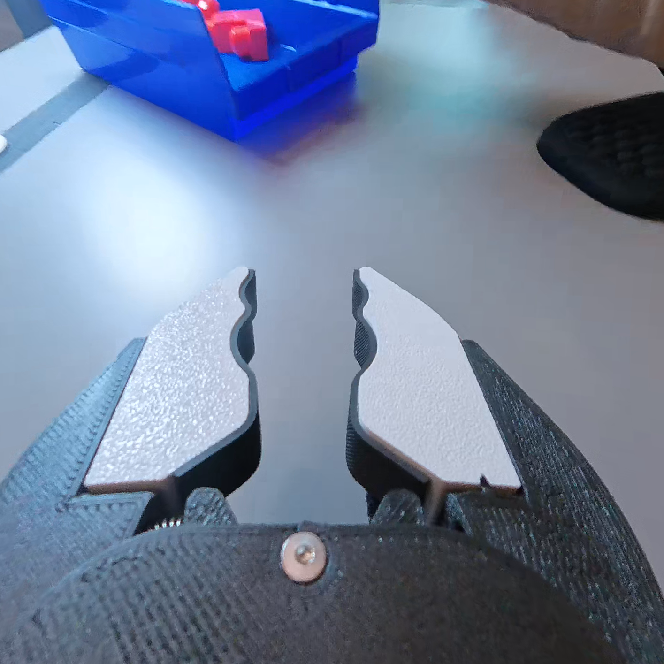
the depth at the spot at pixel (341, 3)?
36.2 centimetres
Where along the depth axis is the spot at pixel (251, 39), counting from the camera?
38.1 centimetres
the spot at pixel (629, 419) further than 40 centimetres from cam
no
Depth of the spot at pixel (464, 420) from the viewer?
7.7 centimetres
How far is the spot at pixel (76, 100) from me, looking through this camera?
35.4 centimetres
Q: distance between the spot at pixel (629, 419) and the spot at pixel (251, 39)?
46.9 centimetres
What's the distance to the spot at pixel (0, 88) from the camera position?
36.4 centimetres
